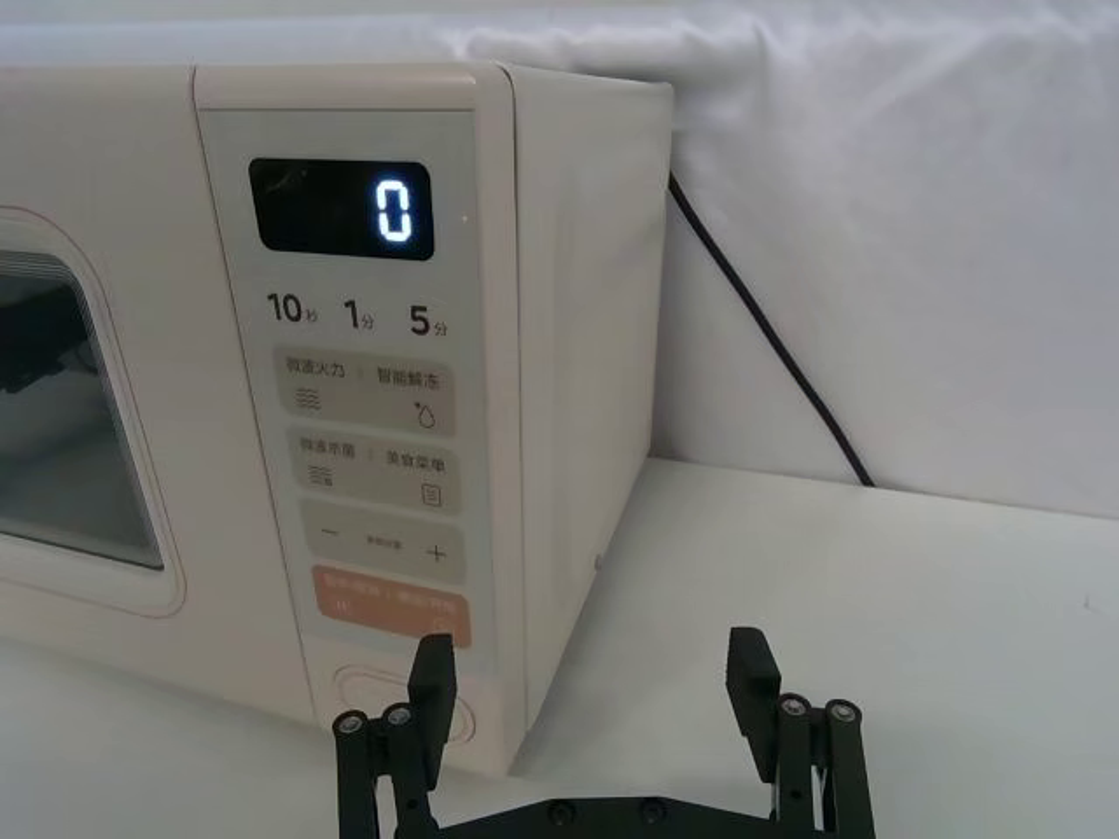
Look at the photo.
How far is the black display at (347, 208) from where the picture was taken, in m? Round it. 0.18 metres
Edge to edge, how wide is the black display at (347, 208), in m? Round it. 0.02 metres
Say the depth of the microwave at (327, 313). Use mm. 192 millimetres
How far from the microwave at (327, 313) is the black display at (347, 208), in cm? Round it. 3 centimetres
